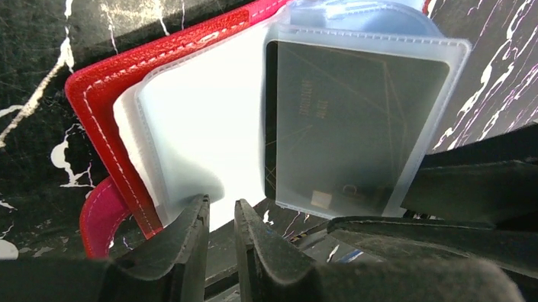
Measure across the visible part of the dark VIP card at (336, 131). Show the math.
True size: about 5.5 cm
Opposite edges: (265, 122), (416, 141)
Size in the image = sqrt((416 - 265)^2 + (141 - 122)^2) = 152 px
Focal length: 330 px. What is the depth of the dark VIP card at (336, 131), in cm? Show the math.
Depth = focal length * true size / size in the image = 330 * 5.5 / 152 = 11.9 cm
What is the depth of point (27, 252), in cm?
11.7
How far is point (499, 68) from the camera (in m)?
0.271
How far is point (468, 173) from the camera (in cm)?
12.0
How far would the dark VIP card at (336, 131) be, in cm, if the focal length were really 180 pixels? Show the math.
Depth = focal length * true size / size in the image = 180 * 5.5 / 152 = 6.5 cm
